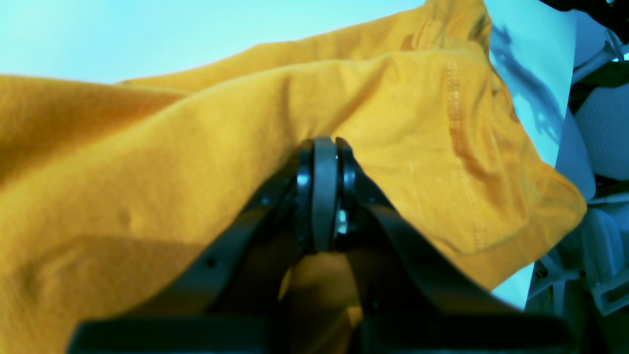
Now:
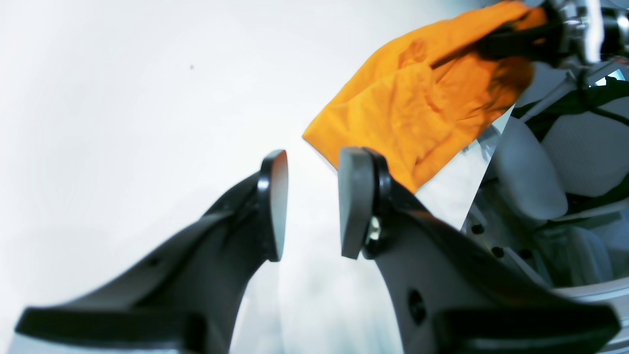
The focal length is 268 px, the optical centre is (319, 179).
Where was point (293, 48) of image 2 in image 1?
out of view
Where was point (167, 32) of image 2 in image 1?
out of view
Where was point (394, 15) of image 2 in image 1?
out of view
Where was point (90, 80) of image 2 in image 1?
out of view
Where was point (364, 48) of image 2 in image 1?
out of view
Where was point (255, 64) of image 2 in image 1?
out of view
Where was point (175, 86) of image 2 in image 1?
out of view
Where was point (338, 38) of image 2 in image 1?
out of view
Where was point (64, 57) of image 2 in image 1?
out of view
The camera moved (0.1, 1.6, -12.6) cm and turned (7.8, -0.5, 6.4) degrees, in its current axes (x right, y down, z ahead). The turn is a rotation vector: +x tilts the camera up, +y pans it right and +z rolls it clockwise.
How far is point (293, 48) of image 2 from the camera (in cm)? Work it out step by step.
Same point in image 1: out of view, so can't triangulate
Estimated depth ≈ 26.8 cm
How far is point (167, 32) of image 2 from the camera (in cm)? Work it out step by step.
Same point in image 1: out of view, so can't triangulate
Estimated depth ≈ 20.5 cm
